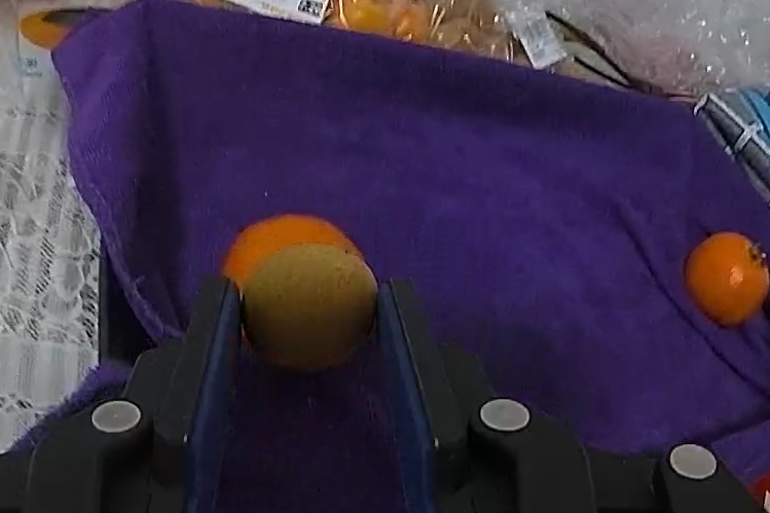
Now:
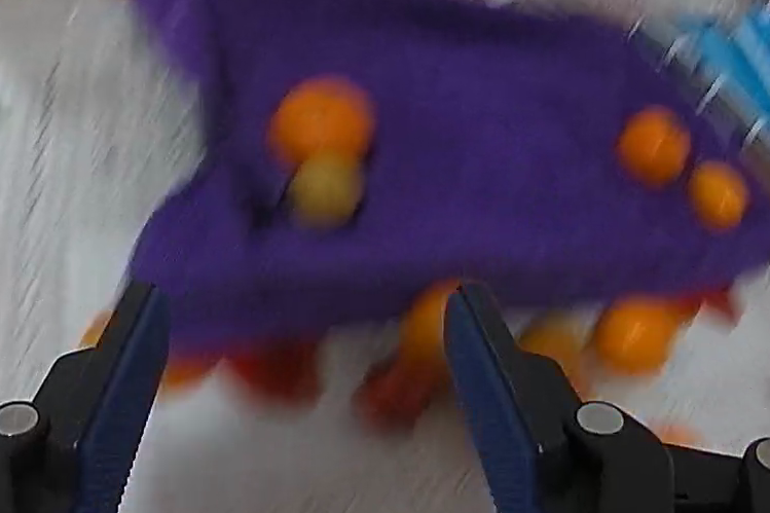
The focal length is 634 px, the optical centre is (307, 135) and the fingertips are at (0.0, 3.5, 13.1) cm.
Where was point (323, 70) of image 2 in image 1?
[310, 162]
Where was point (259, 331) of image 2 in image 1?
out of view
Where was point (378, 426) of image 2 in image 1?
out of view
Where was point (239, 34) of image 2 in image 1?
[194, 107]
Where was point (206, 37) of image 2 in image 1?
[133, 122]
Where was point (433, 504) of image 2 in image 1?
out of view
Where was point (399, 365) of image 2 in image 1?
out of view
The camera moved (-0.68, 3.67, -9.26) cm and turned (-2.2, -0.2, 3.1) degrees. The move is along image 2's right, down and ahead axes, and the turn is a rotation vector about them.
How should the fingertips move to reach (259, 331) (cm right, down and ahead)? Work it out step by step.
In image 1: out of view, so can't triangulate
Depth ≈ 19.9 cm
Right of the camera ≈ -1.6 cm
Down from the camera ≈ 6.4 cm
From the fingertips = (right, down, depth) - fingertips = (-1.6, 6.4, 19.9) - (0.0, 3.5, 13.1) = (-1.6, 2.9, 6.8) cm
Between the fingers? no
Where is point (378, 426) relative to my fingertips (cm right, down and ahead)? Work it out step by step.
In image 1: out of view, so can't triangulate
Depth ≈ 19.2 cm
Right of the camera ≈ 2.3 cm
Down from the camera ≈ 9.6 cm
From the fingertips = (right, down, depth) - fingertips = (2.3, 9.6, 19.2) - (0.0, 3.5, 13.1) = (2.3, 6.1, 6.1) cm
Between the fingers? no
